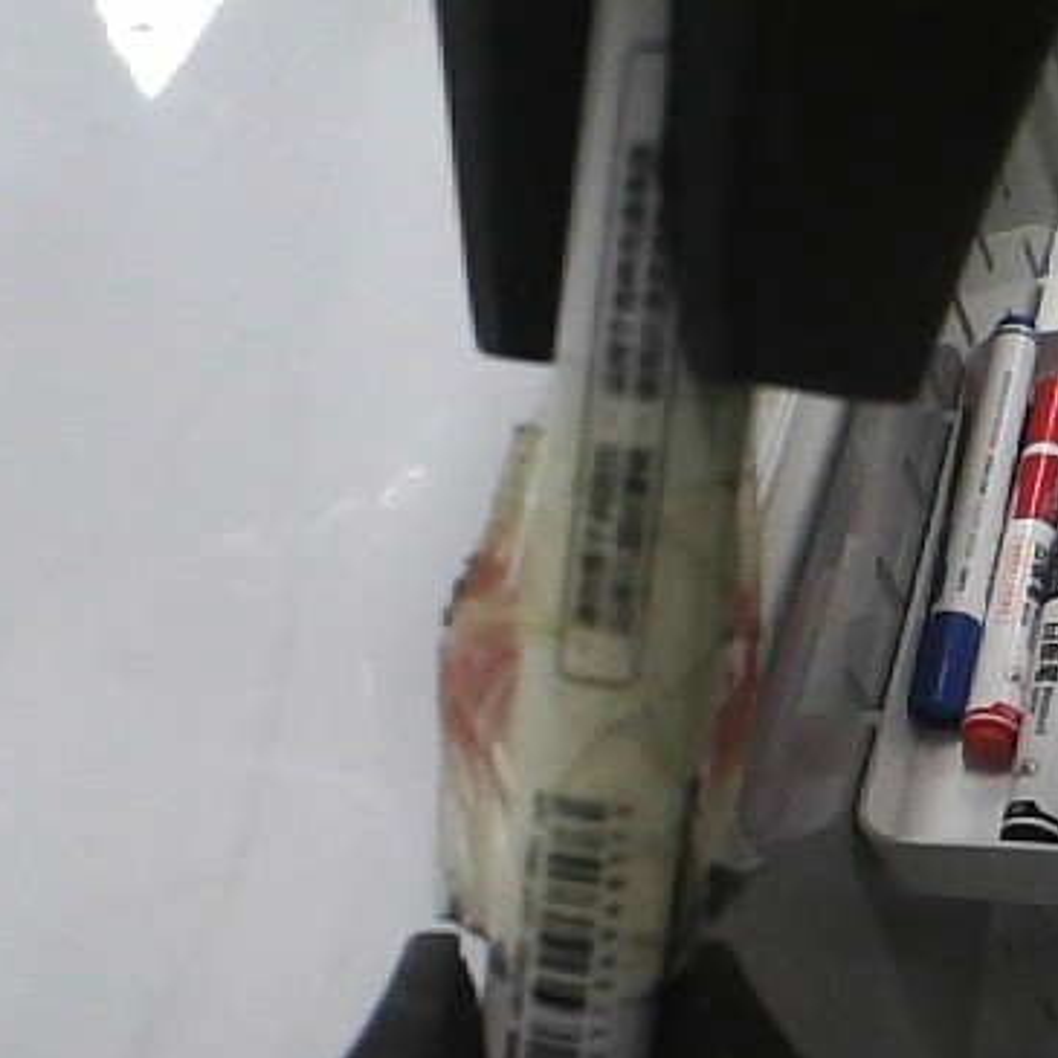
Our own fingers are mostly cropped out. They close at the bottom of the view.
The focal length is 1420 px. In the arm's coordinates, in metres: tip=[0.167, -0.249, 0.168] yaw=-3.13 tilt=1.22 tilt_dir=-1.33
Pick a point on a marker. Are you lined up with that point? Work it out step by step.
Marker: at (992, 723)
Spot straight below the gripper: (567, 1044)
Offset right in the image: about 0.006 m
Offset up in the image: about 0.207 m
Image right, in the arm's axes = (cos(yaw), sin(yaw)) = (cos(-3.13), sin(-3.13)) = (-1.000, -0.012)
Image up, in the arm's axes = (-sin(yaw), cos(yaw)) = (0.012, -1.000)
Move = offset right * image right + offset up * image up = 0.006 * (-1.000, -0.012) + 0.207 * (0.012, -1.000) = (-0.004, -0.207) m
Goal = tip + move = (0.167, -0.249) + (-0.004, -0.207) = (0.163, -0.456) m
Length of the move = sqrt((-0.004)^2 + (-0.207)^2) = 0.207 m
Lined up (within 0.02 m)? 0.207 >= 0.02, so no
